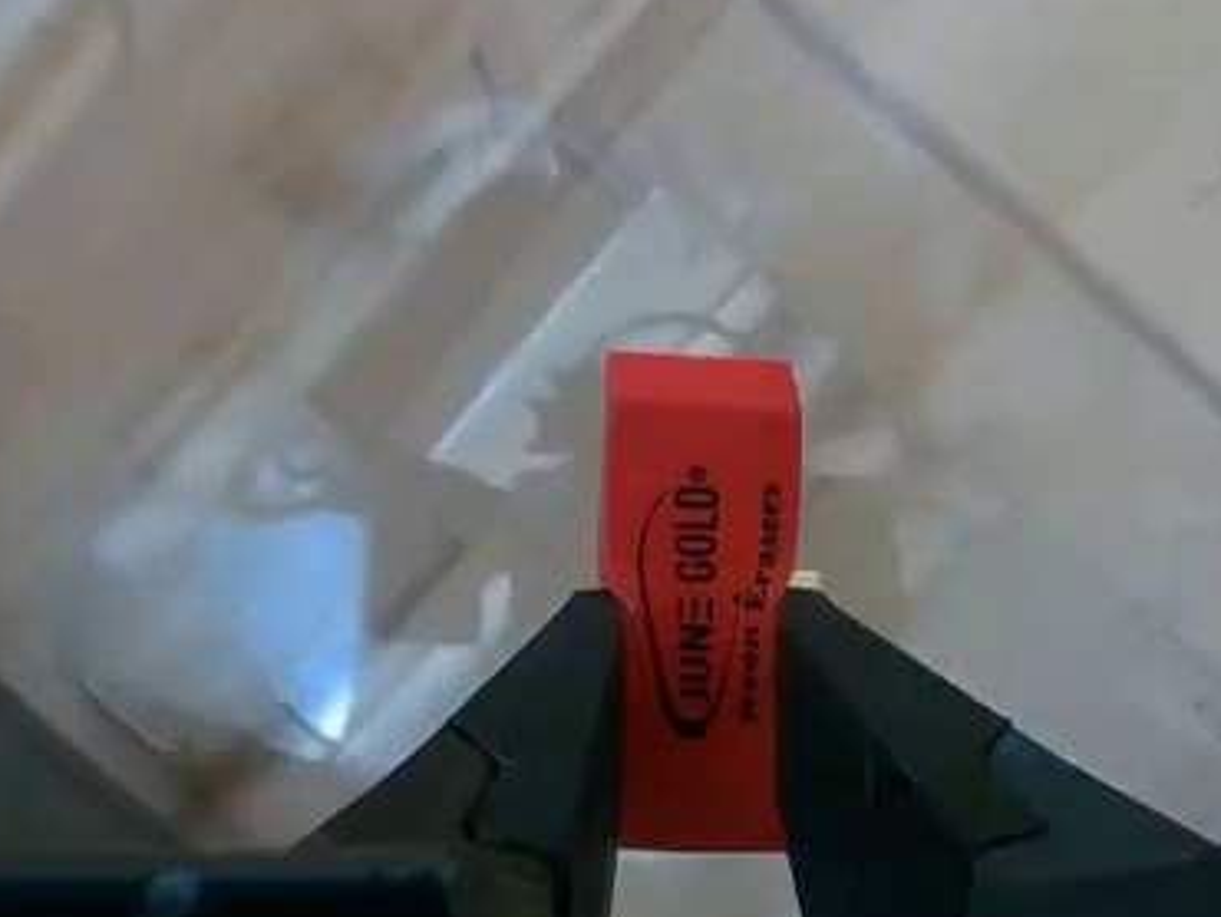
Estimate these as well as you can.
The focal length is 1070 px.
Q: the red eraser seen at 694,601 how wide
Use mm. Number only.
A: 16
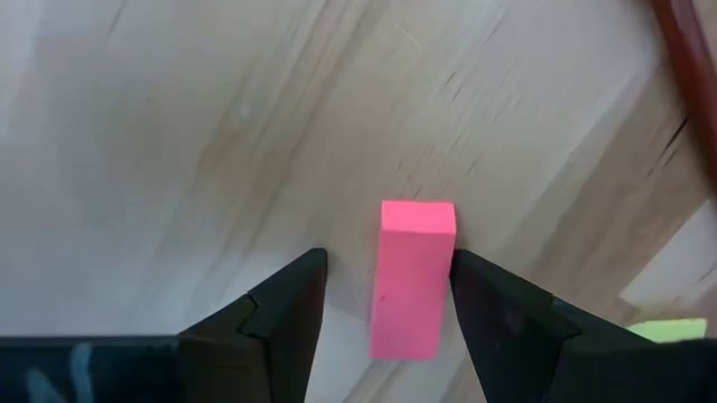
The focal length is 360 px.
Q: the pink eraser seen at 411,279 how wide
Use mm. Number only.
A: 21
